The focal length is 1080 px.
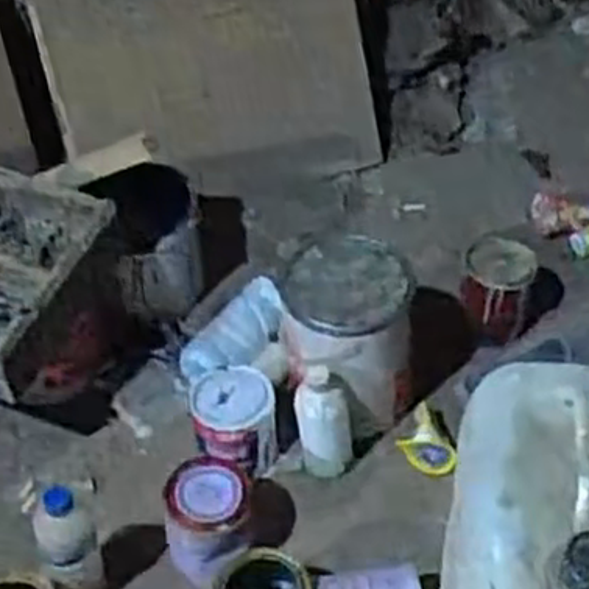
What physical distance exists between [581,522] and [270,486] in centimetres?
57.4

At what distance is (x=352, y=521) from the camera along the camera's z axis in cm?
149.2

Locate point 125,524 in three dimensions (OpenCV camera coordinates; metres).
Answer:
(-0.226, 0.309, 1.448)

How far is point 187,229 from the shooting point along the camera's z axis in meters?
1.711

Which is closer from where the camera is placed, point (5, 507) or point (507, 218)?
point (5, 507)

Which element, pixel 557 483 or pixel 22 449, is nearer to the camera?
pixel 557 483

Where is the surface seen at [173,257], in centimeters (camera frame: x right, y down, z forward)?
(-19.0, -5.7, 171.3)

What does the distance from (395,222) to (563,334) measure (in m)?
0.379

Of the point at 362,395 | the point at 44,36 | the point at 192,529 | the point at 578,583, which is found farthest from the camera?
the point at 44,36

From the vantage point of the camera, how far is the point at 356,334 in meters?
1.380

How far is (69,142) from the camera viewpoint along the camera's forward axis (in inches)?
79.03

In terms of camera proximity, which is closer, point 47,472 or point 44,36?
point 47,472

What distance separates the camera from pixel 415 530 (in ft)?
4.890

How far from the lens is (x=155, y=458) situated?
1.581 meters

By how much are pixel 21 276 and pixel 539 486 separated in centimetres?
77.4

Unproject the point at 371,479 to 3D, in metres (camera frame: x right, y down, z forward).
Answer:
(0.109, 0.261, 1.509)

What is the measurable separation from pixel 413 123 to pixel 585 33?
0.505 meters

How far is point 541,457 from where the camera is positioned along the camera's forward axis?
104.6cm

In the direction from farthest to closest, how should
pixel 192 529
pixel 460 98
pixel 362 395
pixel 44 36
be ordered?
pixel 460 98
pixel 44 36
pixel 362 395
pixel 192 529

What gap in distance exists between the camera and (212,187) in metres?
1.816

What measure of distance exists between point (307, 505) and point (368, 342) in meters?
0.265

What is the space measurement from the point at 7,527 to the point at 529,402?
2.613ft

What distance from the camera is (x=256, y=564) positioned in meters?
1.318
